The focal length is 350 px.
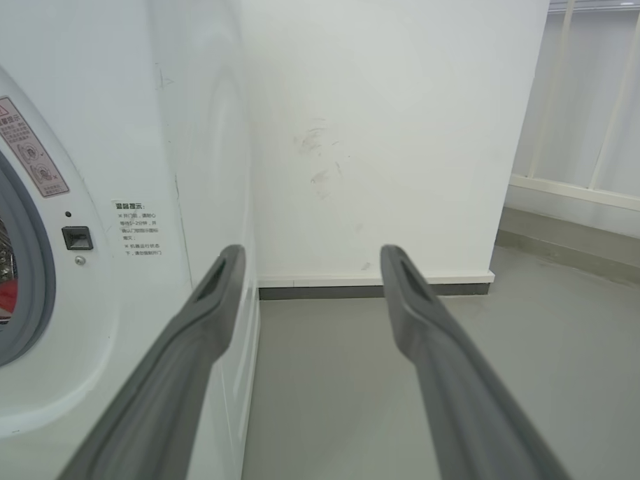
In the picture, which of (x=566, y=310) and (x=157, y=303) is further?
(x=566, y=310)

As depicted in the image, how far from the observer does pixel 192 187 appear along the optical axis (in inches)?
12.43

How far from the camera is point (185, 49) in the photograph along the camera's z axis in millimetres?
297

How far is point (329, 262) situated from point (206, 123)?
0.693 m

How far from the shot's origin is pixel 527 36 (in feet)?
2.641

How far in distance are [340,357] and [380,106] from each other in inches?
24.35

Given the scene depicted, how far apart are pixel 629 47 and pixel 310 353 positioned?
4.716 ft

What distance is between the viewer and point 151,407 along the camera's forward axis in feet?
0.205

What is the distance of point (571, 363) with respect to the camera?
2.719 feet

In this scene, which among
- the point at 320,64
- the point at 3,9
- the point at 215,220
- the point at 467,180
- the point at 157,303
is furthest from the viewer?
the point at 467,180

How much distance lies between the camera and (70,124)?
24.3cm

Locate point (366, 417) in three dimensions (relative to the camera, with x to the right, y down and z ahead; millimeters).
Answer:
(93, 353, 695)

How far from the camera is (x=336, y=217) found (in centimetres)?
95.9

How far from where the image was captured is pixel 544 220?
1505 millimetres

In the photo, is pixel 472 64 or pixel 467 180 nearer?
pixel 472 64

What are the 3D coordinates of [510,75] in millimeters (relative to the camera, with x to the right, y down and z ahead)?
(460, -397, 838)

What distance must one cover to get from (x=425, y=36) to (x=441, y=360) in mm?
893

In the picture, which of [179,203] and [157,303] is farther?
[157,303]

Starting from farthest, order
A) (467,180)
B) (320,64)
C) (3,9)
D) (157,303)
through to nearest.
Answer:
(467,180) → (320,64) → (157,303) → (3,9)

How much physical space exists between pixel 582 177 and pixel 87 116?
5.348ft

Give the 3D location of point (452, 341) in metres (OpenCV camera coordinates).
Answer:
(0.031, 0.023, 0.082)

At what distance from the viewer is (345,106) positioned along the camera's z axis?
843mm

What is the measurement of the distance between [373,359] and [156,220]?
2.255 ft
